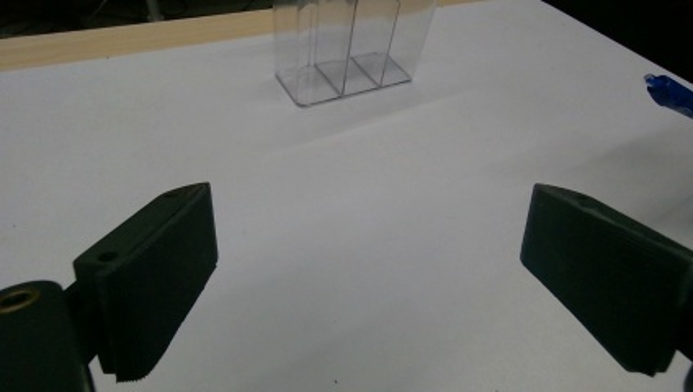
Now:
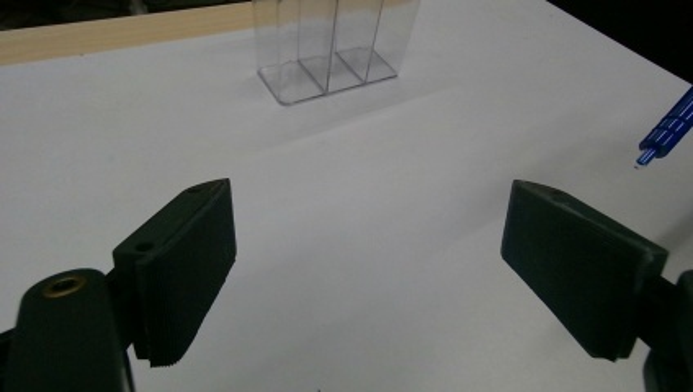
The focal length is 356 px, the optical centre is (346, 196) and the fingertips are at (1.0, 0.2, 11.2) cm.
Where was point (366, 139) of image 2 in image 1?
[381, 141]
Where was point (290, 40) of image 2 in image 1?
[308, 45]
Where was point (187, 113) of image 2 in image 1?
[206, 113]
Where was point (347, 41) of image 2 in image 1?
[363, 47]
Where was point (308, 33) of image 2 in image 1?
[325, 38]
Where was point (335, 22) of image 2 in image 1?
[353, 28]
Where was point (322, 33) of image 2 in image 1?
[340, 39]
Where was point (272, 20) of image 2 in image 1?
[291, 26]
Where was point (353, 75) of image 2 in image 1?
[369, 79]
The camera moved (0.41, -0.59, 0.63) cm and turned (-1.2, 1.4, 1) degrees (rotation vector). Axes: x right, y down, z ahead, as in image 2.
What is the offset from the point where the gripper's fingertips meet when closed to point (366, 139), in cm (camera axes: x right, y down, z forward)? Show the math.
In image 1: (381, 141)
Lens distortion: small
Corrected for the turn = (381, 141) rotated by (1.2, -1.4, -1) degrees = (371, 133)
Shift in y = 133 − 139 = -6 px, too small to triangulate
Depth by eye ≈ 29.0 cm
Right of the camera = (x − centre x) × depth ÷ focal length = (366 − 346) × 29.0 ÷ 356 = 1.6 cm
Down from the camera = (y − centre y) × depth ÷ focal length = (139 − 196) × 29.0 ÷ 356 = -4.6 cm
From the fingertips = (right, down, depth) − fingertips = (1.6, -4.6, 29.0) − (1.0, 0.2, 11.2) = (0.6, -4.8, 17.8) cm
Between the fingers? no
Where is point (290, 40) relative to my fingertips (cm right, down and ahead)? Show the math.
In image 1: (308, 45)
Lens distortion: small
Corrected for the turn = (308, 45) rotated by (1.2, -1.4, -1) degrees = (296, 36)
Shift in x = 296 − 290 = 6 px, too small to triangulate
Depth by eye ≈ 25.8 cm
Right of the camera = (x − centre x) × depth ÷ focal length = (290 − 346) × 25.8 ÷ 356 = -4.1 cm
Down from the camera = (y − centre y) × depth ÷ focal length = (40 − 196) × 25.8 ÷ 356 = -11.3 cm
From the fingertips = (right, down, depth) − fingertips = (-4.1, -11.3, 25.8) − (1.0, 0.2, 11.2) = (-5.1, -11.5, 14.6) cm
Between the fingers? no
